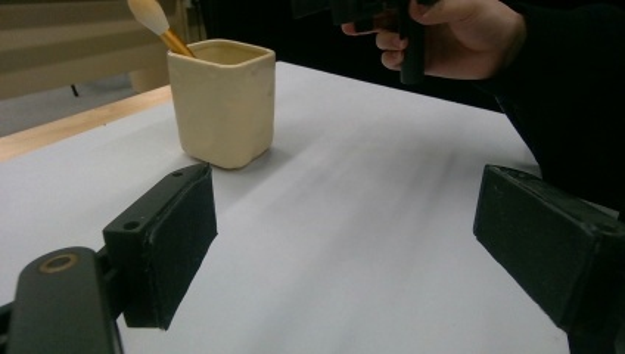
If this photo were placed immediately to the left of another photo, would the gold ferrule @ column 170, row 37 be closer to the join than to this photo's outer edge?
No.
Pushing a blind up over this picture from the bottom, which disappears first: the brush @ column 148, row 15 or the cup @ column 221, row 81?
The cup.
